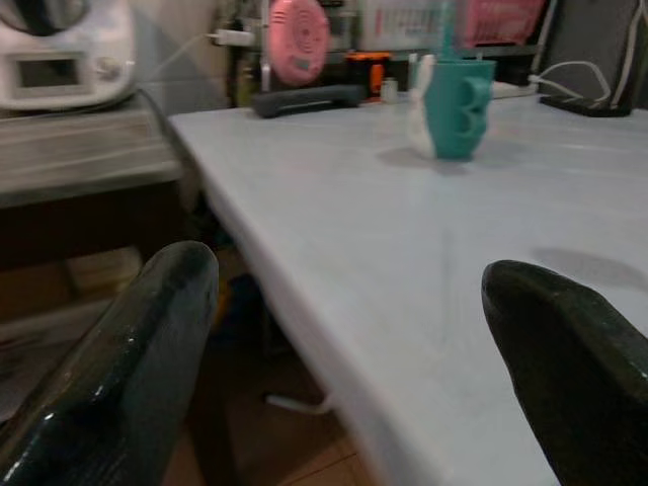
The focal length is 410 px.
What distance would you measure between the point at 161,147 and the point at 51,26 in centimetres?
42.0

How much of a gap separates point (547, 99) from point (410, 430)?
77.8 centimetres

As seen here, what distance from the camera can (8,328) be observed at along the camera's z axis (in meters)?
0.861

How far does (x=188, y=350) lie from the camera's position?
0.265 feet

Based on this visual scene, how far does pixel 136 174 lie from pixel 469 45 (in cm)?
80.7

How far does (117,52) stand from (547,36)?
3.172 feet

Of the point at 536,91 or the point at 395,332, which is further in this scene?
the point at 536,91

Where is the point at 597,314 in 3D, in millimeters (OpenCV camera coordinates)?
(45, 12, 68)

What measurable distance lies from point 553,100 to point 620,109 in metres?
0.111

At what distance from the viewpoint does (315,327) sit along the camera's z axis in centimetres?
21.1

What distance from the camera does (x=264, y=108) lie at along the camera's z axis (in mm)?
648

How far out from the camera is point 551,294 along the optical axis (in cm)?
7.5

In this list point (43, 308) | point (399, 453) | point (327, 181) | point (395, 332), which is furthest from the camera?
point (43, 308)

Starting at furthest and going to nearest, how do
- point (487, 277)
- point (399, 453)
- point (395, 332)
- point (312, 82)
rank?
point (312, 82) → point (395, 332) → point (399, 453) → point (487, 277)

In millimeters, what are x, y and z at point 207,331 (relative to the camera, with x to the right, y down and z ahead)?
(-28, 21, 95)

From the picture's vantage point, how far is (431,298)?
210 millimetres

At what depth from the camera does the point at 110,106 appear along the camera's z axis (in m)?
0.761

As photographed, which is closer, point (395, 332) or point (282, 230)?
point (395, 332)

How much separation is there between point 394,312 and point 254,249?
5.21 inches

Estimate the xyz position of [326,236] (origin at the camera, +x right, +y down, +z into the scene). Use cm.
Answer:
(-0.1, -0.4, 27.7)

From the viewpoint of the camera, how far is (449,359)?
17.0 cm

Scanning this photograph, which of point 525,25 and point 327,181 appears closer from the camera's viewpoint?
point 327,181

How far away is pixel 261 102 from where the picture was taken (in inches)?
25.41
